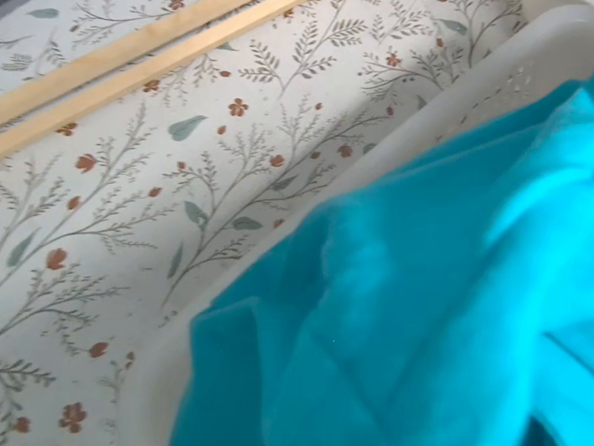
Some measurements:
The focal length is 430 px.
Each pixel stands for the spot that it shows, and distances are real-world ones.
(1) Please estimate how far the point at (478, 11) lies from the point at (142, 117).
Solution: 31.7 cm
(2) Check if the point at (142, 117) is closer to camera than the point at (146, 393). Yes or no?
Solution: no
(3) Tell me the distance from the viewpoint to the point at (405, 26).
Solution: 38.3 cm
